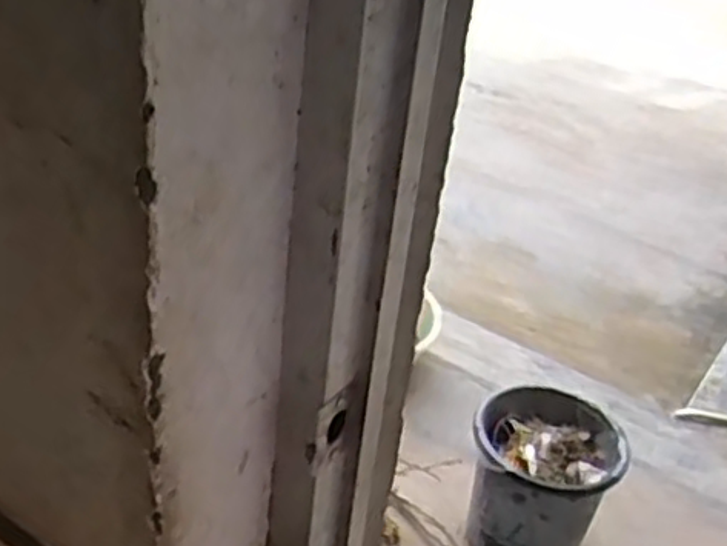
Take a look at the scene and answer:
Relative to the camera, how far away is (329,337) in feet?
1.57

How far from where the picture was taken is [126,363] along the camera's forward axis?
0.41 metres

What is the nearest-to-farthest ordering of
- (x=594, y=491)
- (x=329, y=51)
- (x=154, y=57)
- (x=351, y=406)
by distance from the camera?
(x=154, y=57)
(x=329, y=51)
(x=351, y=406)
(x=594, y=491)

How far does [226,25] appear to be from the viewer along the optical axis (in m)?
0.35

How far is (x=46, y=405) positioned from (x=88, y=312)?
3.70 inches

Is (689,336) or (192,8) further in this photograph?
(689,336)

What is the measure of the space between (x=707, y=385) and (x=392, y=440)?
6.505ft

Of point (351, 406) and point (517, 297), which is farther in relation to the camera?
point (517, 297)

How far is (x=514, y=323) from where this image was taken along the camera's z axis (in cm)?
270.1

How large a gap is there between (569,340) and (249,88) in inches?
91.75

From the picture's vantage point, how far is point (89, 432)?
46.2 cm

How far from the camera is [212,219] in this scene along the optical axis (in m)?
0.40

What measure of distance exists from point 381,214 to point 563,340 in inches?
88.13

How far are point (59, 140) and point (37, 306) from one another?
0.341 feet

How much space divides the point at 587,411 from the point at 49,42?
1412 millimetres

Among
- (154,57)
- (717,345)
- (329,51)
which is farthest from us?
(717,345)

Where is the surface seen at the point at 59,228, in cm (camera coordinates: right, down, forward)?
(-13.7, -2.0, 39.9)

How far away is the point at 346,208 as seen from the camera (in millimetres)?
434

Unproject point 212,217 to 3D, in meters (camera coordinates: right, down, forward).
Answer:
(-0.067, -0.025, 0.398)

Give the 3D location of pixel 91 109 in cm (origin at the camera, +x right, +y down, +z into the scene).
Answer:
(-10.7, -6.4, 34.9)

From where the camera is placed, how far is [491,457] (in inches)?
57.83

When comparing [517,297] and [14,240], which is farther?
[517,297]

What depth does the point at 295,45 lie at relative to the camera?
398 mm
